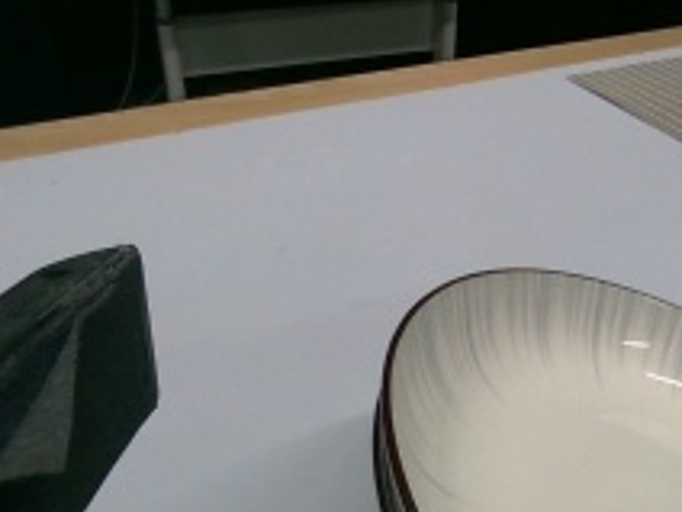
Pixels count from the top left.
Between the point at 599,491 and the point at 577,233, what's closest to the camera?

The point at 599,491 is in front.

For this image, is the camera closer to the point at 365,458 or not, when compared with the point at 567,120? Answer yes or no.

yes

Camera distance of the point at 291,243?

I'd say 35.9 cm.

